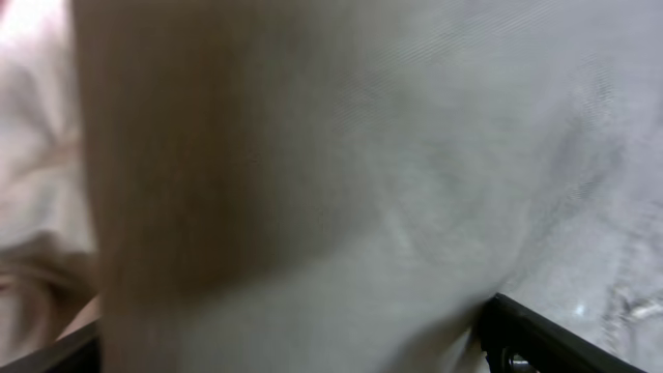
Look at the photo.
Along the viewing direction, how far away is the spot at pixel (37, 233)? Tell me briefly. Maybe 12.4 centimetres.
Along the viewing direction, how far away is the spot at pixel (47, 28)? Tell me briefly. 13.1 centimetres or so.
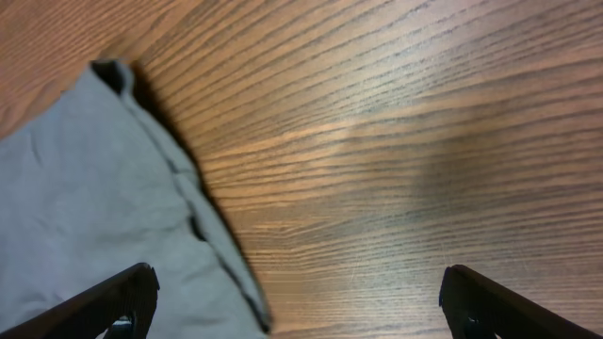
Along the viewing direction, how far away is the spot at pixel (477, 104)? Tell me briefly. Maybe 18.1 centimetres.
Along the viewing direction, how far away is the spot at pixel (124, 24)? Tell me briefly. 26.2 centimetres or so.
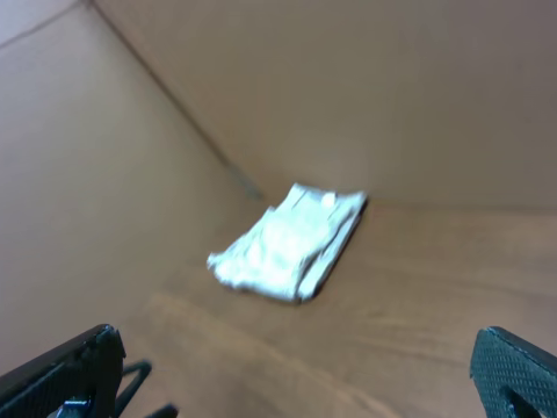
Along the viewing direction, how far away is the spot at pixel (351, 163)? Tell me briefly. Maybe 76.5 centimetres.
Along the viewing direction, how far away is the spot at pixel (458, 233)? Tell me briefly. 61.2 centimetres or so.
